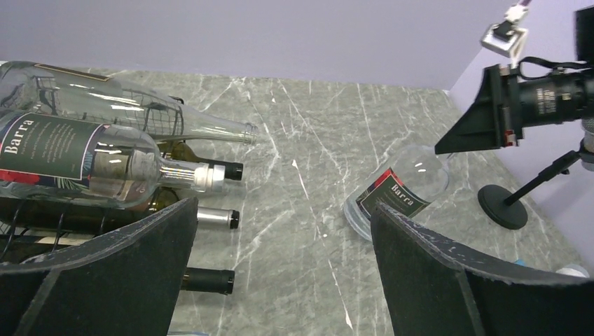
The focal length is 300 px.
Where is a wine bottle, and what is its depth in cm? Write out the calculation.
Position in the image: (92, 164)
Opposite edges: (104, 206), (114, 125)
Size in the image = √((114 − 104)² + (206 − 125)²) = 82 px
Real size ≈ 8.6 cm
Distance from the camera = focal length × real size ÷ size in the image = 300 × 8.6 ÷ 82 = 31.5 cm
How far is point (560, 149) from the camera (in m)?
0.724
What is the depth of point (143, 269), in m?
0.097
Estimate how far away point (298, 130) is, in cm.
68.3
